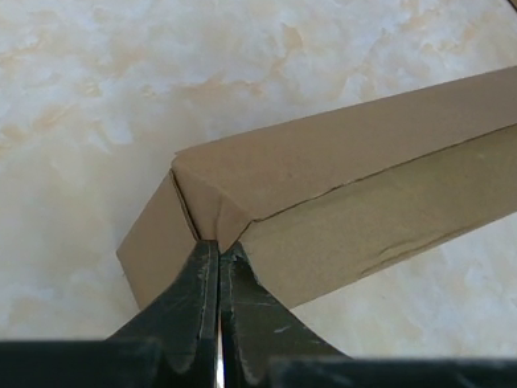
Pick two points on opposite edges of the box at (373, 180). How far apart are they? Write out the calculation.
Physical size: about 5.8 cm
Opposite edges: (355, 106), (394, 260)
Size in the image = sqrt((394 - 355)^2 + (260 - 106)^2) = 159 px
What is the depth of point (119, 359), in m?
0.03
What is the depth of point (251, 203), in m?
0.14
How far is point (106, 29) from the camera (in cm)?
28.1
